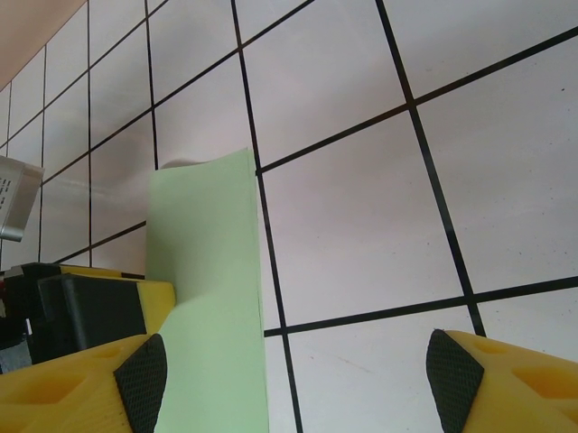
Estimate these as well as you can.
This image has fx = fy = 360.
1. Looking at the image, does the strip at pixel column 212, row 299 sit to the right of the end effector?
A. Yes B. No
B.
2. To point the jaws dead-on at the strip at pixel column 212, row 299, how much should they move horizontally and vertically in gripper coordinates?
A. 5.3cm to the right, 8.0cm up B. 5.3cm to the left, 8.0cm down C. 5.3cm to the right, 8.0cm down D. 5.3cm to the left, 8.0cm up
B.
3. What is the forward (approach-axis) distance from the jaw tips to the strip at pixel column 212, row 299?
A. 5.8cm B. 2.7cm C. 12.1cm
C.
